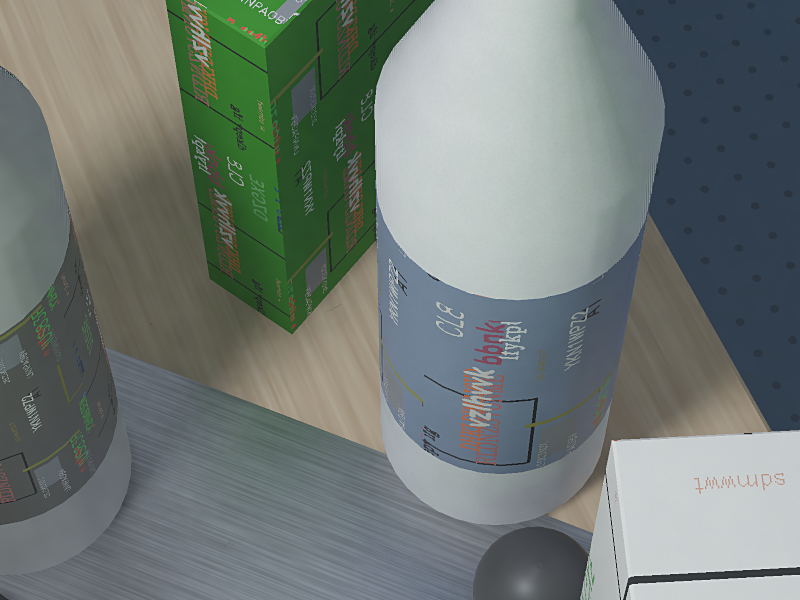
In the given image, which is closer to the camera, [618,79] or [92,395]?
[618,79]

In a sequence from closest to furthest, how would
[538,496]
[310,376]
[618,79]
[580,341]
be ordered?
[618,79] → [580,341] → [538,496] → [310,376]

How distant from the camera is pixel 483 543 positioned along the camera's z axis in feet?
2.256

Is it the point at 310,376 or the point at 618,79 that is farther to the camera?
the point at 310,376

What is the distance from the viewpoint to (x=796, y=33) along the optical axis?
5.046 feet

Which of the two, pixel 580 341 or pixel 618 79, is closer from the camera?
pixel 618 79

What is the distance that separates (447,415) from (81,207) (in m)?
0.193

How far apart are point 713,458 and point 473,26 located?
0.118 meters

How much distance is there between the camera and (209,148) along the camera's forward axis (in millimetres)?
658

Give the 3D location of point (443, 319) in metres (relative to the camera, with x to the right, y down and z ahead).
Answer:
(0.012, 0.005, 0.580)

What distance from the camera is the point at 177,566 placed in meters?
0.684

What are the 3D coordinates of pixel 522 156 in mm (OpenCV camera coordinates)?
(30, -35, 516)

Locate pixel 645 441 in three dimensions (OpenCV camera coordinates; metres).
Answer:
(0.058, 0.034, 0.497)

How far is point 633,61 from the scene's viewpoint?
0.525m

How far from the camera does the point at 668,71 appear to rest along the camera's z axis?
59.89 inches

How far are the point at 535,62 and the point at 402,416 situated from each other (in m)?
0.184

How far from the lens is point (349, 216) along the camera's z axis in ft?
2.337

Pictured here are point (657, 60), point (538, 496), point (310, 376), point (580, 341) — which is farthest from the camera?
point (657, 60)

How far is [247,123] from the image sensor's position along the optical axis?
2.057ft

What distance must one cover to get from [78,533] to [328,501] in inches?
3.26

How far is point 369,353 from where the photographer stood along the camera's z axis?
726 millimetres

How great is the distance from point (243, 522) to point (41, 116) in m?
0.195

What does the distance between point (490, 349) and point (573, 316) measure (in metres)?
0.026
